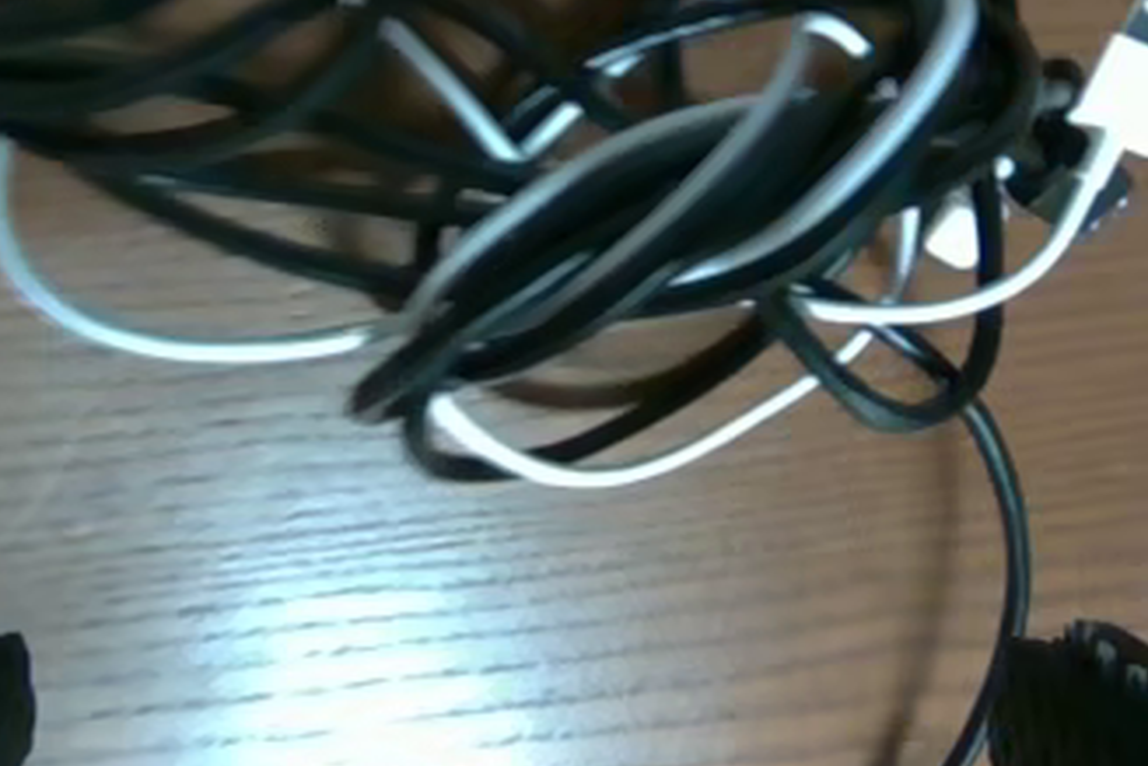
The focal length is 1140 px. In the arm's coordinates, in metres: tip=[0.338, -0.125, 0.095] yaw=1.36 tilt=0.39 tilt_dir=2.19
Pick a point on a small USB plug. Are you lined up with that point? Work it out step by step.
Small USB plug: at (1146, 78)
Where the gripper would land: (343, 380)
Gap right in the image ~ 0.114 m
Gap up in the image ~ 0.053 m
Image right, in the arm's axes = (cos(yaw), sin(yaw)) = (cos(1.36), sin(1.36)) = (0.209, 0.978)
Image up, in the arm's axes = (-sin(yaw), cos(yaw)) = (-0.978, 0.209)
Move = gap right * image right + gap up * image up = 0.114 * (0.209, 0.978) + 0.053 * (-0.978, 0.209) = (-0.028, 0.123) m
New position = tip + move = (0.338, -0.125) + (-0.028, 0.123) = (0.310, -0.002) m
Distance to move = sqrt((-0.028)**2 + 0.123**2) = 0.126 m
Lined up (within 0.02 m)? 0.126 >= 0.02, so no
